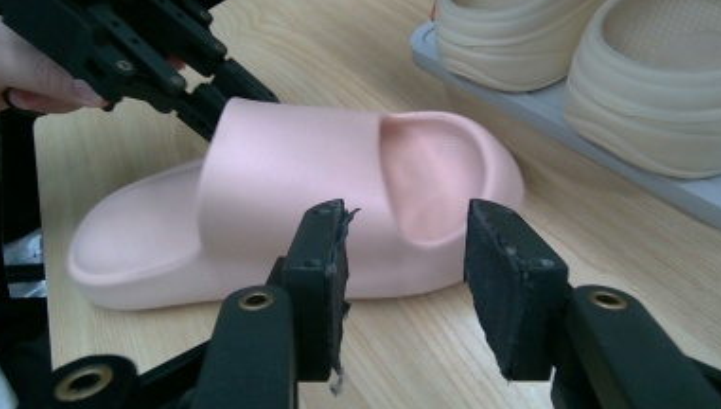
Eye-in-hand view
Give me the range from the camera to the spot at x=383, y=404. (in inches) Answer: Approximately 6.7 inches.
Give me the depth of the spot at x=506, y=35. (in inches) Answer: Approximately 8.2 inches.
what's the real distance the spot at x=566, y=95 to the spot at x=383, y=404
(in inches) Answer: Approximately 6.5 inches.
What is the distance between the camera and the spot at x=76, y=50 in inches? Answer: Approximately 7.0 inches.
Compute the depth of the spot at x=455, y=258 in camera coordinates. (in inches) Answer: Approximately 7.0 inches.
